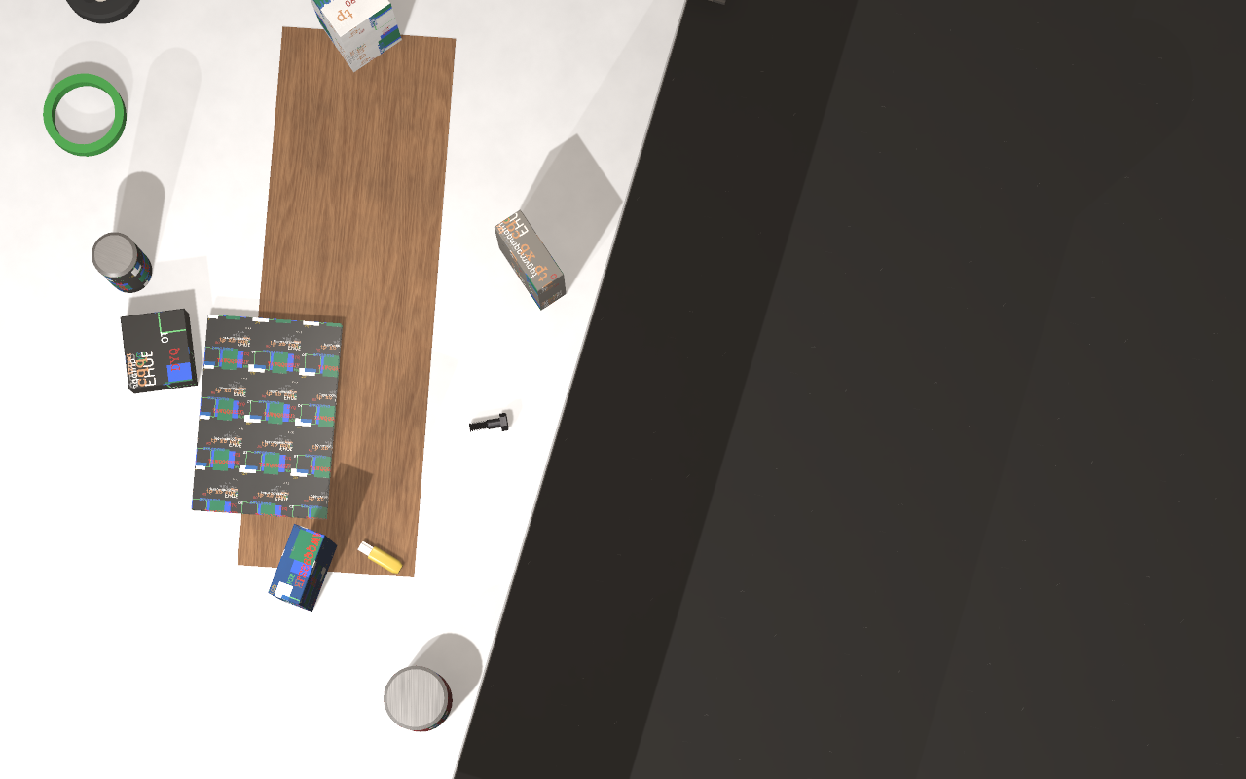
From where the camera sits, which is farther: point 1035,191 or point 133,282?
point 1035,191

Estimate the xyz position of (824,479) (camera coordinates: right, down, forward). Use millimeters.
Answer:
(295, 132, 4948)

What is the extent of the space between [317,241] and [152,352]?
240 mm

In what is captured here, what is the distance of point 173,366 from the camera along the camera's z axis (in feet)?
13.060

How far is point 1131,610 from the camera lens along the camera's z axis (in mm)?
4925

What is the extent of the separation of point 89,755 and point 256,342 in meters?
0.525

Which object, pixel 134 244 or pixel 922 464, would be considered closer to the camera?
pixel 134 244

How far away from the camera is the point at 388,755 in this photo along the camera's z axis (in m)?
3.974

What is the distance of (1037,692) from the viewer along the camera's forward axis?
491.1 cm

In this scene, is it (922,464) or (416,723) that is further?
(922,464)

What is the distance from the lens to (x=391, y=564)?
157.00 inches

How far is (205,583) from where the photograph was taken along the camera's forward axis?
399.8 centimetres

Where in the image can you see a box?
[531, 260]

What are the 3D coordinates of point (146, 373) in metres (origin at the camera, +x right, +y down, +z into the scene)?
(-0.562, -0.019, 3.980)

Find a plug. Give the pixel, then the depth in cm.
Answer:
(381, 558), 398.9 cm

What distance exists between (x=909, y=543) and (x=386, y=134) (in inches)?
48.95

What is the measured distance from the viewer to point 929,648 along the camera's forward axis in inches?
193.66

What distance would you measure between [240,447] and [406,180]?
1.236ft

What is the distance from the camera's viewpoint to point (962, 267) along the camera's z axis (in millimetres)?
4984
